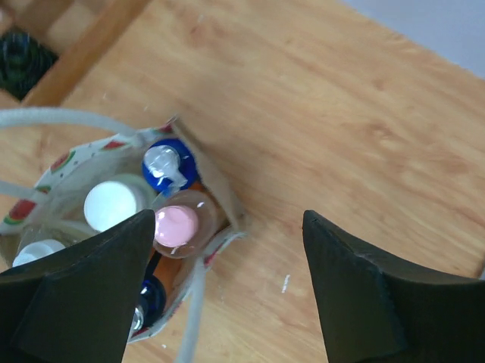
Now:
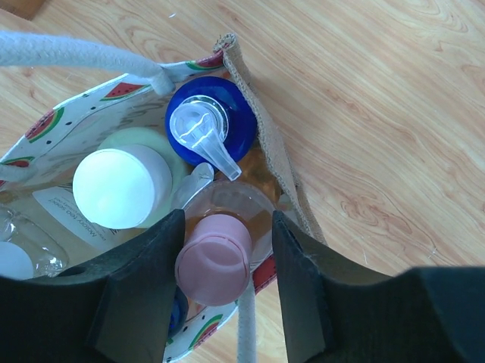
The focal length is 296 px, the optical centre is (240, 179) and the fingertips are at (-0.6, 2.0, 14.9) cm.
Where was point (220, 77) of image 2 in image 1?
[174, 139]
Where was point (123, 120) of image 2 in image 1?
[112, 167]
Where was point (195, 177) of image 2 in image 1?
[161, 195]
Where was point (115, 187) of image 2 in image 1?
[111, 204]
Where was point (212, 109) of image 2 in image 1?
[169, 151]
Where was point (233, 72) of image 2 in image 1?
[179, 133]
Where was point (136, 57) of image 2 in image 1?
[123, 126]
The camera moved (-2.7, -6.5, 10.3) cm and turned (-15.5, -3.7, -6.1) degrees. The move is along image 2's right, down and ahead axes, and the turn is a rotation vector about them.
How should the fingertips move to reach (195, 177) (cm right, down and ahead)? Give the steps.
Same point in image 1: (161, 195)
Lens distortion: small
With the camera's turn undone = (161, 195) rotated by (15.5, 3.7, 6.1) degrees = (183, 107)
Parallax in y = 107 - 177 = -70 px
Pixels from centre = 107 - 179 = -72 px
Depth = (focal length * move down - pixels from centre * move ahead) / parallax = (296 * (-6.5) - (-72) * 10.3) / (-70) = (-1924 - (-741.6)) / (-70) = -1182.4 / (-70) = 16.9 cm
Right of the camera = (x - centre x) * depth / focal length = (195 - 240) * 16.9 / 296 = -2.6 cm
Down from the camera = (y - centre y) * depth / focal length = (177 - 179) * 16.9 / 296 = -0.1 cm
Offset = (right, down, depth) - fingertips = (-2.6, -0.1, 16.9) - (-0.6, 2.0, 14.9) = (-2.0, -2.1, 2.0) cm
Between the fingers? no
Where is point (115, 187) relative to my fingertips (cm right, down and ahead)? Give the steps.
Same point in image 1: (111, 204)
Lens distortion: small
With the camera's turn undone = (111, 204) rotated by (15.5, 3.7, 6.1) degrees = (133, 111)
Parallax in y = 111 - 187 = -76 px
Pixels from centre = 111 - 179 = -68 px
Depth = (focal length * move down - pixels from centre * move ahead) / parallax = (296 * (-6.5) - (-68) * 10.3) / (-76) = (-1924 - (-700.4)) / (-76) = -1223.6 / (-76) = 16.1 cm
Right of the camera = (x - centre x) * depth / focal length = (115 - 240) * 16.1 / 296 = -6.8 cm
Down from the camera = (y - centre y) * depth / focal length = (187 - 179) * 16.1 / 296 = 0.4 cm
Offset = (right, down, depth) - fingertips = (-6.8, 0.4, 16.1) - (-0.6, 2.0, 14.9) = (-6.2, -1.6, 1.2) cm
Between the fingers? no
